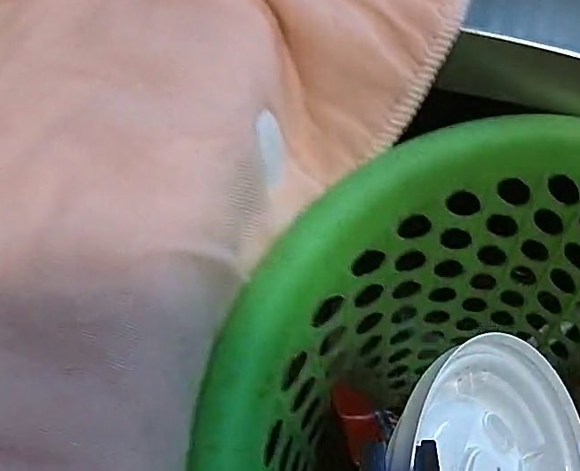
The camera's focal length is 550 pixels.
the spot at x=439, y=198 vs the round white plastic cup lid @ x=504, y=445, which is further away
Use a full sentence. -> Of the spot at x=439, y=198 and the round white plastic cup lid @ x=504, y=445, the more remote from the camera is the spot at x=439, y=198.
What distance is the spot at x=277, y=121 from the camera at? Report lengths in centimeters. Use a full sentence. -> The distance between the lens and the spot at x=277, y=121 is 16.8 centimeters.
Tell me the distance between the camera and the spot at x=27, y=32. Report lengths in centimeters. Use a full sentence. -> The z-distance from the camera to the spot at x=27, y=32 is 17.1 centimeters.
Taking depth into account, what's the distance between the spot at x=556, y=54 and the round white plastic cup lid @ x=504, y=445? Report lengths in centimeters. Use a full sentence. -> Taking depth into account, the spot at x=556, y=54 and the round white plastic cup lid @ x=504, y=445 are 13.8 centimeters apart.
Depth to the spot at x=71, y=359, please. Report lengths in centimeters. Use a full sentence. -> The camera is separated from the spot at x=71, y=359 by 10.5 centimeters.
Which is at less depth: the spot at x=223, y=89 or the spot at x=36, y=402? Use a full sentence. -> In the comparison between the spot at x=223, y=89 and the spot at x=36, y=402, the closer to the camera is the spot at x=36, y=402.
